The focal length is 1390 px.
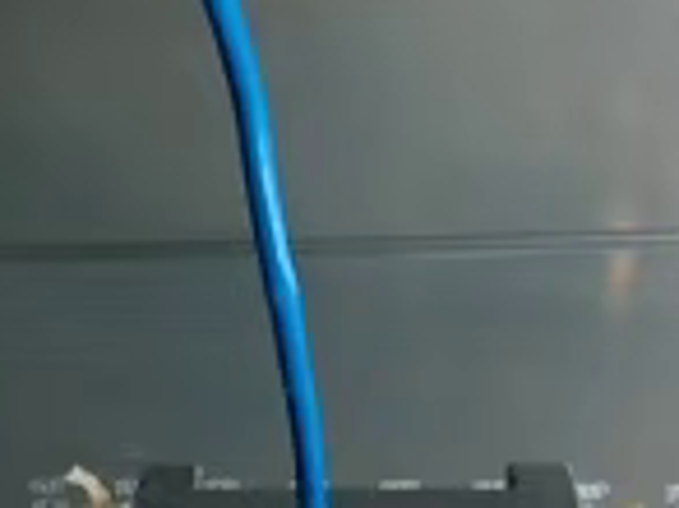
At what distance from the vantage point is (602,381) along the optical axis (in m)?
0.283

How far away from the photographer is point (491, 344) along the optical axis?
0.286 m

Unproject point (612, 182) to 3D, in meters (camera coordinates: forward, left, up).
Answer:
(0.277, -0.054, 0.014)

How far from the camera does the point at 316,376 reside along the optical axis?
0.963 feet

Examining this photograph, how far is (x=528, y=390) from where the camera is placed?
28.6cm

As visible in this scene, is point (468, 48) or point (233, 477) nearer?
point (468, 48)

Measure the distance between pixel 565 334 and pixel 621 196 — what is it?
30mm

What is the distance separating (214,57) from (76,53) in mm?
30

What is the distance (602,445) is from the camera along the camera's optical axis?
285 millimetres

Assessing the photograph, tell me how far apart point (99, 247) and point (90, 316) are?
15 millimetres

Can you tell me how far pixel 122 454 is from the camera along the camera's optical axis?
0.304m

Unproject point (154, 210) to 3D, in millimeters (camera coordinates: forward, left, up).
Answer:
(294, 39, 9)

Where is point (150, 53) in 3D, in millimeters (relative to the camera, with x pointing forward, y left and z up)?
(290, 39, 41)

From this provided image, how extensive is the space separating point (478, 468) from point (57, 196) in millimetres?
106

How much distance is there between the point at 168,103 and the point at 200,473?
80mm

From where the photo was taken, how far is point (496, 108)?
27.9 cm

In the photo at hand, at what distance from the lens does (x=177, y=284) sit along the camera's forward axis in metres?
0.296

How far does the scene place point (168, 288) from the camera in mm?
297
